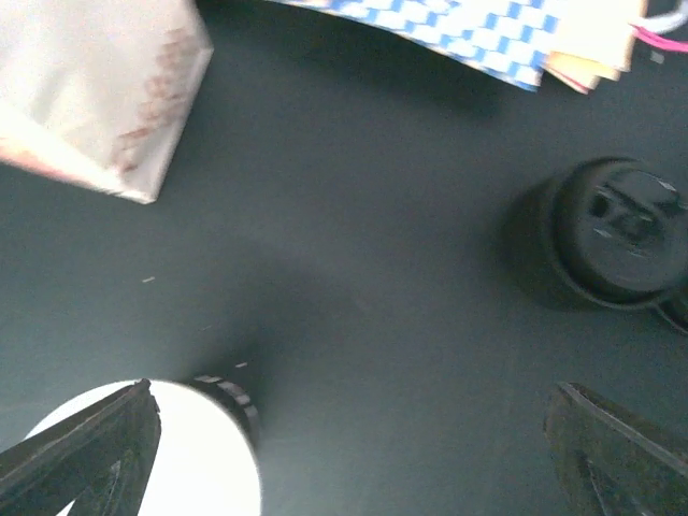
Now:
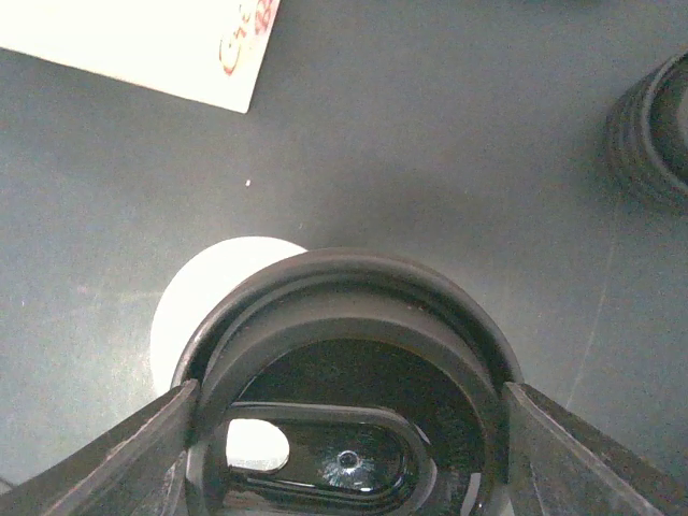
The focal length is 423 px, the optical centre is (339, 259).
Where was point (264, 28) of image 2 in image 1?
[173, 121]
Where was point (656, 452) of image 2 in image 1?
out of view
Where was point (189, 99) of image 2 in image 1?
[88, 185]
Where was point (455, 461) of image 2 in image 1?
out of view
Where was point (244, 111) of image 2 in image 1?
[150, 202]
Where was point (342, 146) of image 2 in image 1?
[255, 244]
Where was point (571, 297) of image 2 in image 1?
[481, 400]
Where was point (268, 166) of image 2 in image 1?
[173, 261]
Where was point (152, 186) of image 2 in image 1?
[35, 278]
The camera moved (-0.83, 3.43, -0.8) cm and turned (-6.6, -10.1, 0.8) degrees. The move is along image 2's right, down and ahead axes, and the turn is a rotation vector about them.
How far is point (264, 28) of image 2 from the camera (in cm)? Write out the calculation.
Match in image 1: (173, 121)
Lens distortion: small
Without the rotation = (173, 121) rotated by (6.6, 10.1, -0.8) degrees = (247, 75)
Shift in y = 75 - 28 = 47 px
Pixels from centre = 75 - 259 = -184 px
Depth = (focal length * move down - pixels from centre * move ahead) / shift = (423 * 3.43 - (-184) * (-0.8)) / 47 = (1450.89 - 147.2) / 47 = 1303.69 / 47 = 27.7 cm
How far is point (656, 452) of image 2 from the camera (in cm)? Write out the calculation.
Match in image 1: out of view, so can't triangulate
Estimated depth: about 25.6 cm
